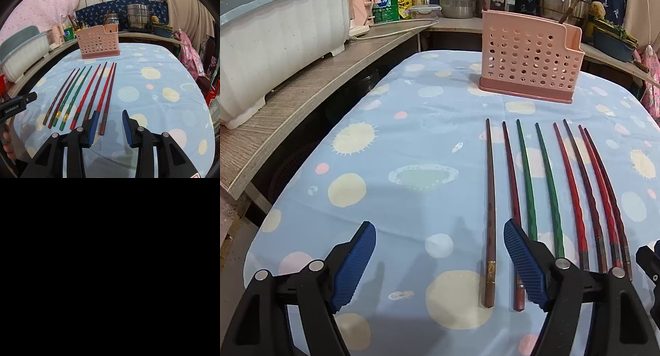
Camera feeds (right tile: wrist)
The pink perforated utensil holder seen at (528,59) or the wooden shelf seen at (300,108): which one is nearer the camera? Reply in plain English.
the wooden shelf
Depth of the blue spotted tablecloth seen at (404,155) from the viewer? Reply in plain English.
That's 250 millimetres.
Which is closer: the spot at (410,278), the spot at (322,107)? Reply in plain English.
The spot at (410,278) is nearer.
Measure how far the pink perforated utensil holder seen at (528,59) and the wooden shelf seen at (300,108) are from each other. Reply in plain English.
I'd say 353 millimetres.
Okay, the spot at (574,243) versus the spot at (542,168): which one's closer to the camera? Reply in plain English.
The spot at (574,243) is in front.
